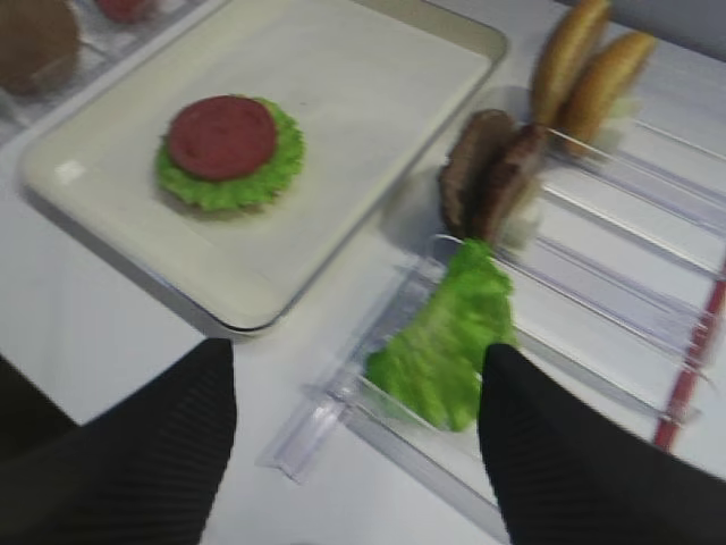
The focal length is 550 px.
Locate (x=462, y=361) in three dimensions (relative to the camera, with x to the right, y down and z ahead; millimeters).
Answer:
(51, 56, 294)

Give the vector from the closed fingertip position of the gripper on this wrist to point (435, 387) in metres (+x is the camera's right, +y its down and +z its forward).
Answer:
(0.039, 0.049, 0.190)

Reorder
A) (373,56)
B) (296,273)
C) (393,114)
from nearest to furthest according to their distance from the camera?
(296,273)
(393,114)
(373,56)

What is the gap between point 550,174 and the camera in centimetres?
44.2

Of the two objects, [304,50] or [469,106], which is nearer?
[469,106]

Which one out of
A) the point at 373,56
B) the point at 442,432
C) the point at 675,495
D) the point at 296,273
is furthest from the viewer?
the point at 373,56

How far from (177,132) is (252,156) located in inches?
2.52

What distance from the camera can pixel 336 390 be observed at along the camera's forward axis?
0.349 meters

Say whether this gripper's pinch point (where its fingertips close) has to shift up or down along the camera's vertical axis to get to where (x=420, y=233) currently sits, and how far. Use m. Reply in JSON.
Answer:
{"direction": "up", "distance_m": 0.042}

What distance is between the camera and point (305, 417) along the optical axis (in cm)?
34.1

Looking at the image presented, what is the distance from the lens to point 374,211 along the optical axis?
0.423 m

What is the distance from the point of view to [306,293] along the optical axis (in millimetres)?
387

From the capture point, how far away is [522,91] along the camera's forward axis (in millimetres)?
490

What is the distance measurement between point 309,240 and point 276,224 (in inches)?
1.17

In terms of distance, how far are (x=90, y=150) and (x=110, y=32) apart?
6.14 inches

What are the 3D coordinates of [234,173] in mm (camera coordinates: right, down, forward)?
(-97, -61, 409)

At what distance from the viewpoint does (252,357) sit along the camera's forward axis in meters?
0.364

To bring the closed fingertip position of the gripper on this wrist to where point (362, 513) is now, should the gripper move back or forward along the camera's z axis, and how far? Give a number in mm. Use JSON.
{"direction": "forward", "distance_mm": 189}

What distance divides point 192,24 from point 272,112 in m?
0.181

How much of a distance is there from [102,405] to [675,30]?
57.6cm

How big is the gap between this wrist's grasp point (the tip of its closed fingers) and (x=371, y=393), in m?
0.225

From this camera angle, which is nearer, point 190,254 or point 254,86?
point 190,254

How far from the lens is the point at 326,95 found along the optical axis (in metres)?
0.490

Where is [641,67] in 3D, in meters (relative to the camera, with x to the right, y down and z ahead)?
(0.193, -0.132, 0.392)

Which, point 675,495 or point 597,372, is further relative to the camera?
point 597,372

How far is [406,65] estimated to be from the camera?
51.1 cm

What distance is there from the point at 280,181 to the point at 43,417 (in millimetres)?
218
